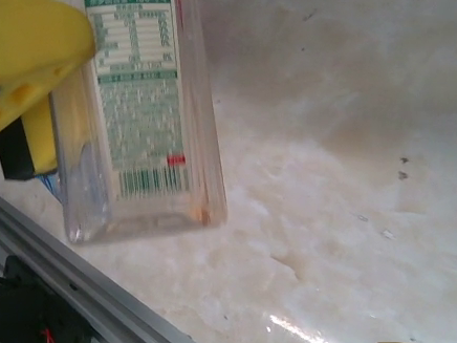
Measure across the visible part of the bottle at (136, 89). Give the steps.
True span ≈ 5.6 cm
Opposite edges: (52, 100), (209, 80)
Apparent span = √((209 - 52)² + (100 - 80)²) = 158 px
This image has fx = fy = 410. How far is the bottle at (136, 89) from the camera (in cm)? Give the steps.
Depth = focal length × true span / apparent span = 410 × 5.6 / 158 = 14.5 cm
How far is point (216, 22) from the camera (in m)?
0.311
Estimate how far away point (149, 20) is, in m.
0.138
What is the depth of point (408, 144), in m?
0.212
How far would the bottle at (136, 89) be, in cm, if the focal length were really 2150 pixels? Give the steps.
Depth = focal length × true span / apparent span = 2150 × 5.6 / 158 = 76.2 cm
